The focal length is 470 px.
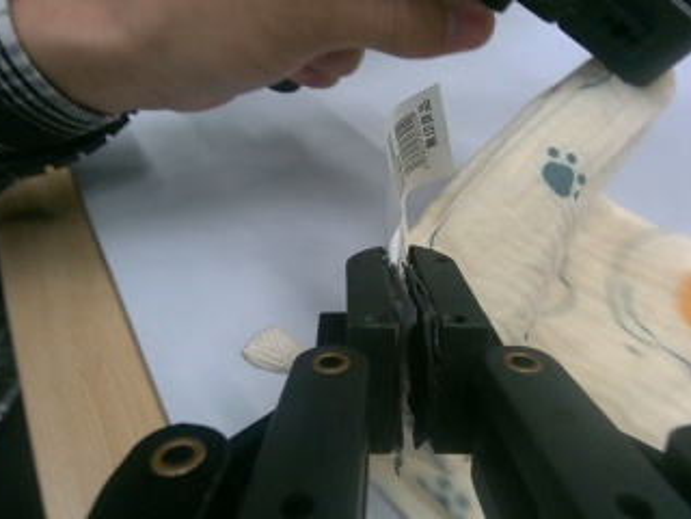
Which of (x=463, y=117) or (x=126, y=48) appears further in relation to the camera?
(x=463, y=117)

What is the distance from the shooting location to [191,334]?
183 millimetres

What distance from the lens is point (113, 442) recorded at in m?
0.16

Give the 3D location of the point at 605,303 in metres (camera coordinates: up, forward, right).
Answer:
(-0.016, 0.170, 0.096)

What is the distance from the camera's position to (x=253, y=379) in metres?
0.17

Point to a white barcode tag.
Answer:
(419,135)

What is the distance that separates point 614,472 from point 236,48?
0.485 ft

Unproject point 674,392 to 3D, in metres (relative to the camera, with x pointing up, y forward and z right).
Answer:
(-0.043, 0.150, 0.108)

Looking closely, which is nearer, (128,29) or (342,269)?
(128,29)

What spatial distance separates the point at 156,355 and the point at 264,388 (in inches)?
1.77

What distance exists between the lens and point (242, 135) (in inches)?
10.06

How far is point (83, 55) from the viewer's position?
0.534 feet

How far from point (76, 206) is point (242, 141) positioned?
0.289 feet

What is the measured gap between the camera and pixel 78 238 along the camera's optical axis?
22.0 cm

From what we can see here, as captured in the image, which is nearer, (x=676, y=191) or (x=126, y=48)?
(x=126, y=48)

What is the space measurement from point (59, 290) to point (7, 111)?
2.90 inches

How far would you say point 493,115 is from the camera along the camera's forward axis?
249 mm

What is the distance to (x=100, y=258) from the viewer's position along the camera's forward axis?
0.21 m
